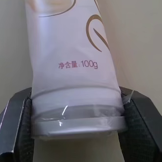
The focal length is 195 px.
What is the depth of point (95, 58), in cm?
8.5
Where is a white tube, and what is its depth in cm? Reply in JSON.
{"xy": [70, 44], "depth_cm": 8.8}
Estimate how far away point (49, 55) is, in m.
0.09
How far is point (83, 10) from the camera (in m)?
0.10
